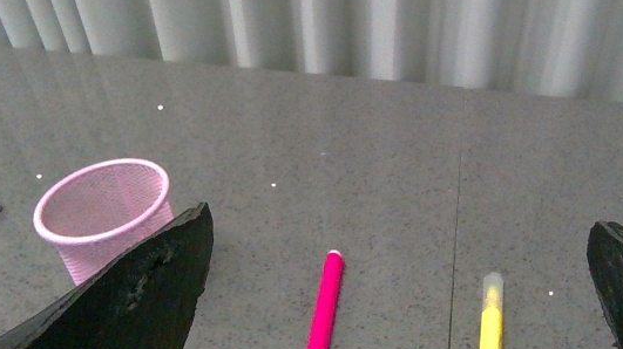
With respect to the gripper, is the cup located at (107, 206) located on the left or on the right? Answer in a sentence.
With the gripper as reference, the cup located at (107, 206) sits to the left.
What is the depth gap between the gripper fingertips and the cup located at (107, 206), along the approach direction only in millimetres? Answer in a sentence.
In the gripper's forward direction, the gap from the tips to the cup located at (107, 206) measures 209 millimeters.
